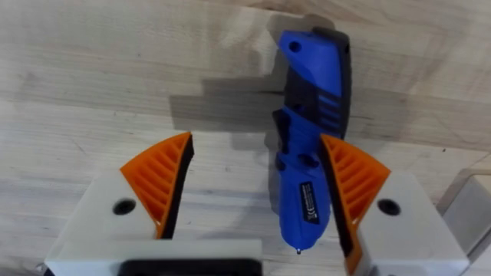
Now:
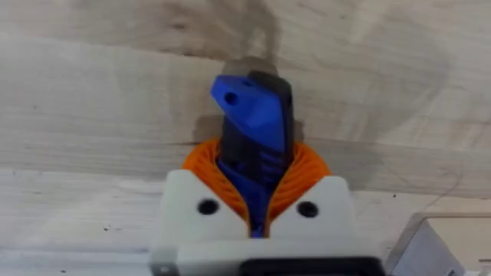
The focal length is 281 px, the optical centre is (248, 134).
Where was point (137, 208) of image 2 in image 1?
[210, 152]
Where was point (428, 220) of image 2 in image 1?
[476, 177]
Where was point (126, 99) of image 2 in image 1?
[214, 49]
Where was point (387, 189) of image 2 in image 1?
[437, 143]
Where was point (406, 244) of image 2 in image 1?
[450, 201]
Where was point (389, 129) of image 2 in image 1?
[445, 82]
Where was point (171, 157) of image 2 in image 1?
[244, 105]
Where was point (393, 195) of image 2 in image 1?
[443, 150]
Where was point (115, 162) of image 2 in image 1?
[197, 107]
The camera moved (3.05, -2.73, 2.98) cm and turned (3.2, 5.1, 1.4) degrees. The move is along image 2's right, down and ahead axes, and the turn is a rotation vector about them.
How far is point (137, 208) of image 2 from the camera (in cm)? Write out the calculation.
Same point in image 1: (210, 152)
Lens distortion: small
Corrected for the turn = (210, 152) rotated by (-3.2, -5.1, -1.4) degrees = (185, 170)
Parallax in x = 185 − 137 = 48 px
Pixels from centre = 185 − 248 = -63 px
Depth = (focal length × move right − pixels from centre × move ahead) ÷ parallax = (281 × 3.05 − (-63) × 2.98) ÷ 48 = (857.05 − (-187.74)) ÷ 48 = 1044.79 ÷ 48 = 21.8 cm
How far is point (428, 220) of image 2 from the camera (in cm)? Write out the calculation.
Same point in image 1: (476, 177)
Lens distortion: small
Corrected for the turn = (476, 177) rotated by (-3.2, -5.1, -1.4) degrees = (440, 185)
Parallax in y = 185 − 220 = -35 px
Pixels from centre = 185 − 134 = 51 px
Depth = (focal length × move down − pixels from centre × move ahead) ÷ parallax = (281 × (-2.73) − 51 × 2.98) ÷ (-35) = (-767.13 − 151.98) ÷ (-35) = -919.11 ÷ (-35) = 26.3 cm
